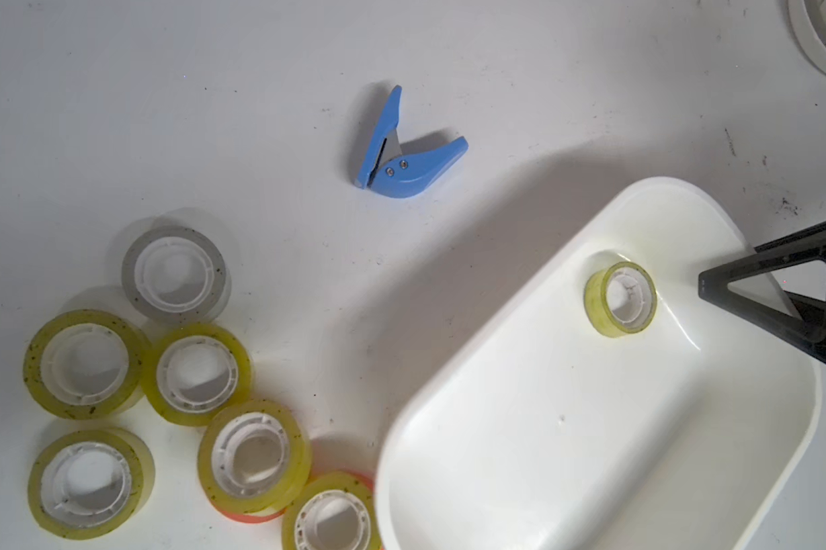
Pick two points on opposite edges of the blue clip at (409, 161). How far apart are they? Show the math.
True size ≈ 4.1 cm
Opposite edges: (373, 132), (434, 180)
Apparent size = √((434 − 373)² + (180 − 132)²) = 78 px
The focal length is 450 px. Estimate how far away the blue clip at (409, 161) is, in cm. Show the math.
Depth = focal length × true size ÷ apparent size = 450 × 4.1 ÷ 78 = 23.7 cm
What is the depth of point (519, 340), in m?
0.274
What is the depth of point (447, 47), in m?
0.295
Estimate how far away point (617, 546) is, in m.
0.261
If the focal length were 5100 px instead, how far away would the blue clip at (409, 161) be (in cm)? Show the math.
Depth = focal length × true size ÷ apparent size = 5100 × 4.1 ÷ 78 = 268.1 cm
